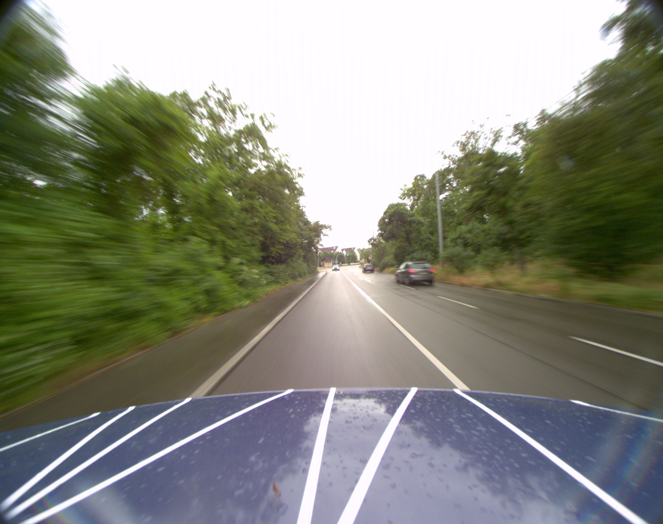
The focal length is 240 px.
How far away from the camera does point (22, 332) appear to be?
2.80m

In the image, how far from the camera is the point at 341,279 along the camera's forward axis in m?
25.7

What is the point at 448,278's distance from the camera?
53.6ft

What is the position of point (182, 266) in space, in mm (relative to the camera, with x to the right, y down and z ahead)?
(-4271, 121, 6946)

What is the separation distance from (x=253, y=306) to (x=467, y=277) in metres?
14.0

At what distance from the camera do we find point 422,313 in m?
7.65

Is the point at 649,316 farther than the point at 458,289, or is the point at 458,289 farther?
the point at 458,289

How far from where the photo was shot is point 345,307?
9.23 m

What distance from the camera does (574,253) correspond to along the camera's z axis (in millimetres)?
7901

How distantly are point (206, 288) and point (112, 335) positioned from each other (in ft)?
11.0

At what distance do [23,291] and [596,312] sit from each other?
38.6 feet

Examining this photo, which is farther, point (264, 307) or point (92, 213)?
point (264, 307)

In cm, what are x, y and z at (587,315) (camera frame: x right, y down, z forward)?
(777, 164, 721)

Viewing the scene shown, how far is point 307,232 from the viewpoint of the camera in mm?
33774

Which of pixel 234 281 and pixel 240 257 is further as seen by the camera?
pixel 240 257

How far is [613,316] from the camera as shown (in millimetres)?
6364

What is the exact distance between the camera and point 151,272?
18.3ft

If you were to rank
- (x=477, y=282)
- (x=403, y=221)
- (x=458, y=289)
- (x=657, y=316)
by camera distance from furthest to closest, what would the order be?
(x=403, y=221)
(x=458, y=289)
(x=477, y=282)
(x=657, y=316)

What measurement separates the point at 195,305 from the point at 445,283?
1508 centimetres

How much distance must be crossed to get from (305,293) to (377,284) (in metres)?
6.65

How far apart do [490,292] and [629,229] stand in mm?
5225

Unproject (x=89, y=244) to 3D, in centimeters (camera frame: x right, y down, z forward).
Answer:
(-400, -28, 403)

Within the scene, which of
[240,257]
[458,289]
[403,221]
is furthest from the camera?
[403,221]
